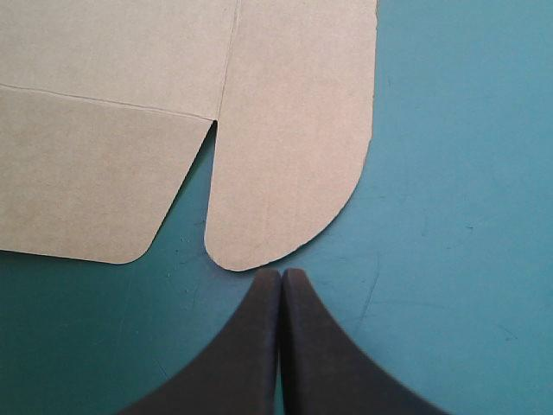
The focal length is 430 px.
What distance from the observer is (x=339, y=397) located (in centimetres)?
6.4

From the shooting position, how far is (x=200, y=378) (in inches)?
2.71

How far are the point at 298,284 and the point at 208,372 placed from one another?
0.132 ft

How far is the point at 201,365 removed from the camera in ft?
0.24

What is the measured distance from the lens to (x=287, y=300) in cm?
10.0

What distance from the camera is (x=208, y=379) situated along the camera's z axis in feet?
0.22

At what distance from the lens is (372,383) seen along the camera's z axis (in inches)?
2.69

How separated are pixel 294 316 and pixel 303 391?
0.088ft

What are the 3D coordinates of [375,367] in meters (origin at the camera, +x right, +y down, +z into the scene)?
(0.017, 0.031, 0.074)

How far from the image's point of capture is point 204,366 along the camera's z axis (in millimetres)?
73

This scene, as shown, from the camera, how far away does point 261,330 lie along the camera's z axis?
3.38 inches

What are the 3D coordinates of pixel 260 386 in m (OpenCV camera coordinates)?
(-0.002, 0.031, 0.066)

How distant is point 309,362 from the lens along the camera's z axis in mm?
75

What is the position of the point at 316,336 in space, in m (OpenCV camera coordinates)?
(0.008, 0.029, 0.084)
